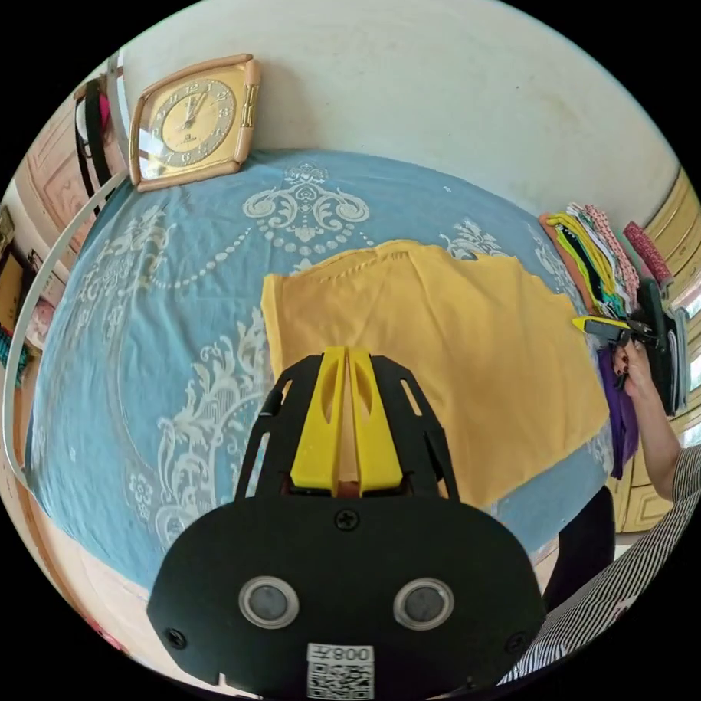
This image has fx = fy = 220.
farther target (the point at x=243, y=222, the point at x=209, y=279) ... The point at x=243, y=222
farther one between the point at x=453, y=318 and the point at x=262, y=372 ... The point at x=453, y=318
camera range gap the point at x=349, y=165 over the point at x=287, y=235 ... 19.5 centimetres
depth at the point at x=414, y=197 ... 67.0 centimetres
